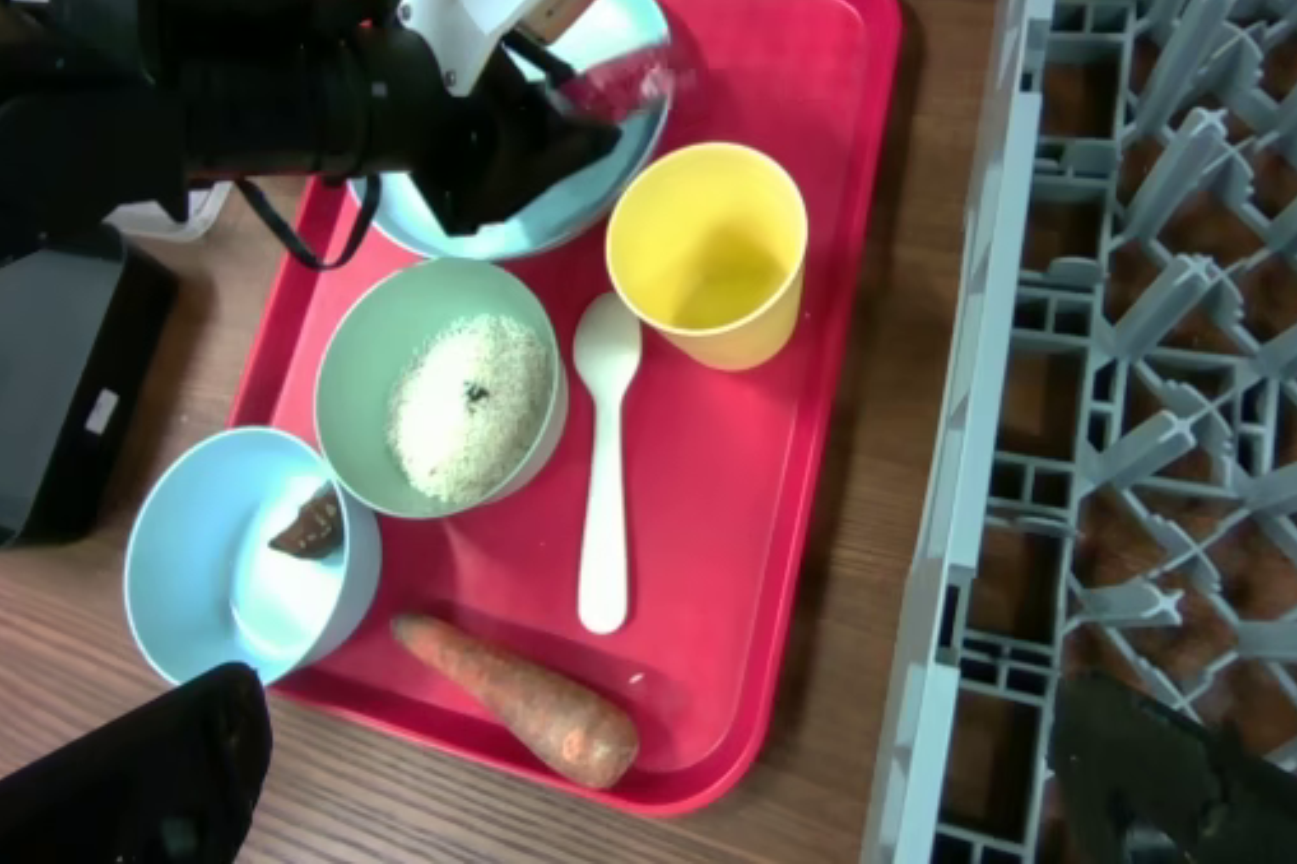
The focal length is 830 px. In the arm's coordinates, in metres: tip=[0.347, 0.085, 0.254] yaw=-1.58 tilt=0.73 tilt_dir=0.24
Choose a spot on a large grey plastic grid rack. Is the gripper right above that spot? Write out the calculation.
Large grey plastic grid rack: pixel (1232, 330)
Spot straight below the gripper: (798, 656)
Gap right in the image: about 0.174 m
Gap up in the image: about 0.123 m
Image right, in the arm's axes = (cos(yaw), sin(yaw)) = (cos(-1.58), sin(-1.58)) = (-0.009, -1.000)
Image up, in the arm's axes = (-sin(yaw), cos(yaw)) = (1.000, -0.009)
Move = gap right * image right + gap up * image up = 0.174 * (-0.009, -1.000) + 0.123 * (1.000, -0.009) = (0.121, -0.175) m
Goal = tip + move = (0.347, 0.085) + (0.121, -0.175) = (0.468, -0.090) m
Length of the move = sqrt(0.121^2 + (-0.175)^2) = 0.213 m
Lined up (within 0.02 m)? 0.213 >= 0.02, so no
